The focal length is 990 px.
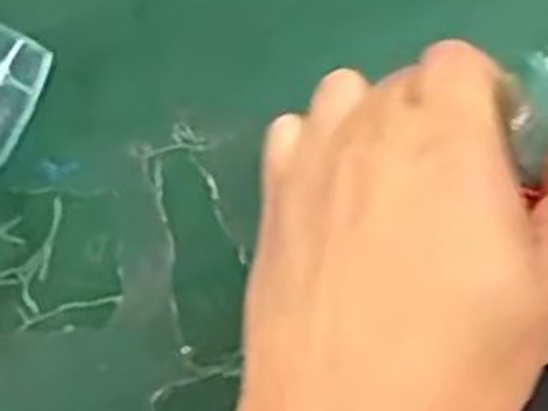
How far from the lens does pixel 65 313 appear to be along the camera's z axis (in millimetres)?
359

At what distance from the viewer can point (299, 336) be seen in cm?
25.8

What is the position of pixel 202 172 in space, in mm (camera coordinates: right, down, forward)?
(-25, -12, 361)

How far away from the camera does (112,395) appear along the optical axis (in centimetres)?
35.5

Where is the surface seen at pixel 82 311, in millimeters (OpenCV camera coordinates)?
(-66, 36, 358)

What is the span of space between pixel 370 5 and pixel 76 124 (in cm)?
11.7

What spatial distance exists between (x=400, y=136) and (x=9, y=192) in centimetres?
16.3

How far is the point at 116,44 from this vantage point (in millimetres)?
370

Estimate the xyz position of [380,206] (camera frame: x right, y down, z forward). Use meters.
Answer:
(0.028, 0.000, 0.258)

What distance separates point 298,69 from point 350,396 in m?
0.150

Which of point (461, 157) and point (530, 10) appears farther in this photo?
point (530, 10)

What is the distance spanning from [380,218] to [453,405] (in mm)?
49

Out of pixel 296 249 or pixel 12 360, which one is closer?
pixel 296 249

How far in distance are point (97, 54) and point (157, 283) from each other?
88mm

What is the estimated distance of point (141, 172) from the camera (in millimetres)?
363

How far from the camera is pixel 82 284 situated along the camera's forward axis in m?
0.359

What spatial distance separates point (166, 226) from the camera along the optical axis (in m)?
0.360

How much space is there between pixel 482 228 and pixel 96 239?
15.9 cm

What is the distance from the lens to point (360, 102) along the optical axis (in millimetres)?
290

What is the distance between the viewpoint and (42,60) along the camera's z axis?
0.355 meters

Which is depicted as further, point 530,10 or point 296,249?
point 530,10
